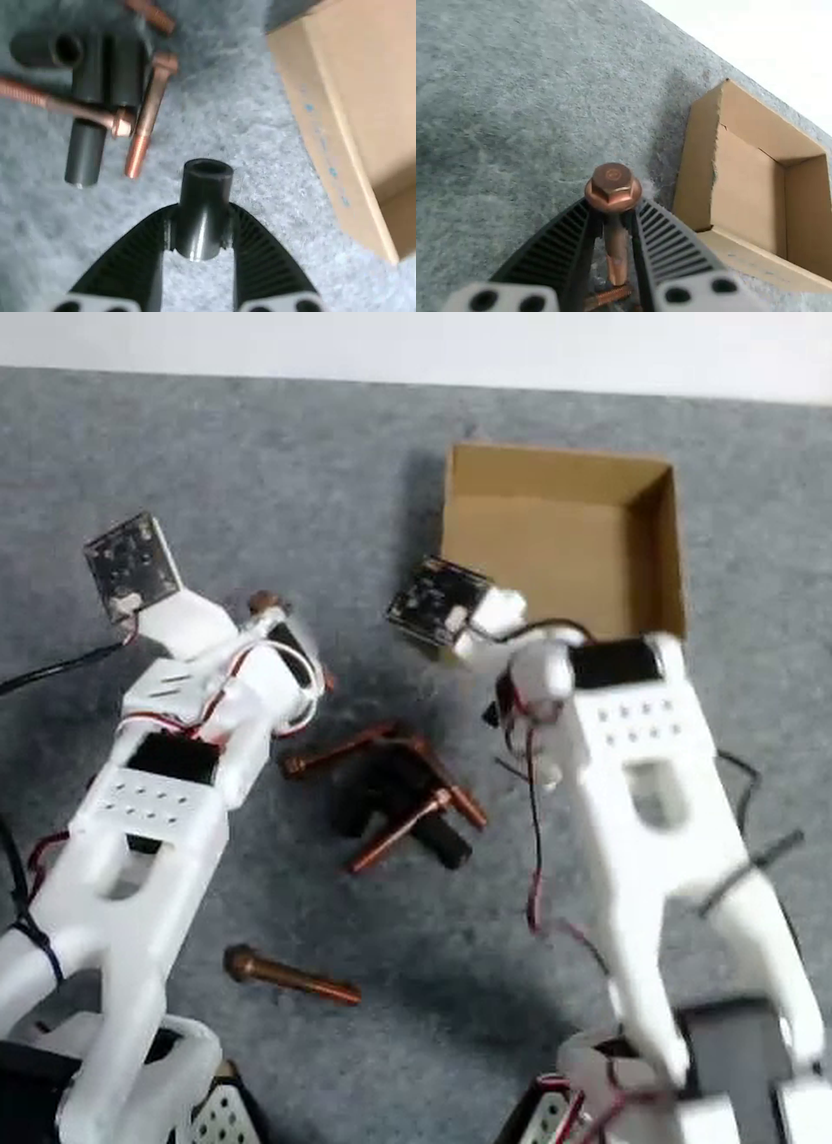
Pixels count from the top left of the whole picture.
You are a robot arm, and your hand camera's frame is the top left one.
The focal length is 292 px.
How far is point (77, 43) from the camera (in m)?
0.139
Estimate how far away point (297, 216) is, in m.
0.211
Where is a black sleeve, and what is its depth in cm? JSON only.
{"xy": [207, 186], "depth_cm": 10.4}
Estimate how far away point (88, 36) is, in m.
0.146
